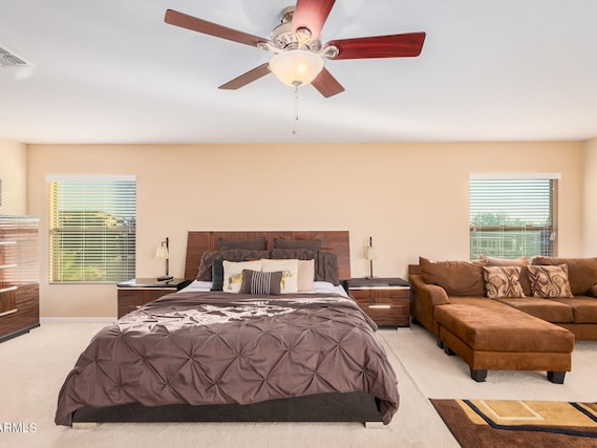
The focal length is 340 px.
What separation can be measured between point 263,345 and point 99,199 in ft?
12.6

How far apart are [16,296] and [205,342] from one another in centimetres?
339

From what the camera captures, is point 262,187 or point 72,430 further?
point 262,187

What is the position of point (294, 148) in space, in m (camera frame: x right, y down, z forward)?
(-0.06, -1.06, 4.79)

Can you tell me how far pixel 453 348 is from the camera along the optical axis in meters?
3.36

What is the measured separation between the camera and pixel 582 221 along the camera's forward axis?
4713 millimetres

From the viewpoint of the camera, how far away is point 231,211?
4799 mm

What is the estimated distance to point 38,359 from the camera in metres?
3.46

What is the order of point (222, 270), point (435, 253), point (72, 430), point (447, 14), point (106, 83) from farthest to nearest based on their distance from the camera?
point (435, 253)
point (222, 270)
point (106, 83)
point (72, 430)
point (447, 14)

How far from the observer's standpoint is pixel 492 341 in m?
2.92

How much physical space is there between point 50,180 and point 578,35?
5.88m

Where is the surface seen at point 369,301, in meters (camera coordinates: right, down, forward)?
(0.90, 0.98, 4.30)

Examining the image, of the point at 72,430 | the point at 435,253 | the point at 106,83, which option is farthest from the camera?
the point at 435,253

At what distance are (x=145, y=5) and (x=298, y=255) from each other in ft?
9.83

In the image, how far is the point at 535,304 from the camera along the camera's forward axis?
3691 millimetres

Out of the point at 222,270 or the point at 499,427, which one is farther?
the point at 222,270

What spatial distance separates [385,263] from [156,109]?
135 inches

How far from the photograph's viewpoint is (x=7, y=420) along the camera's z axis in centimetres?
241

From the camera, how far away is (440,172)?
4792 mm

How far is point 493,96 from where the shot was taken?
3059 mm

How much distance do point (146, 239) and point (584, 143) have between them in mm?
6227

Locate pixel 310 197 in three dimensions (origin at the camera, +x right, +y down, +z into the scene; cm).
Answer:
(16, -37, 479)

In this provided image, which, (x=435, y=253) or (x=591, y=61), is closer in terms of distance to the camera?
(x=591, y=61)
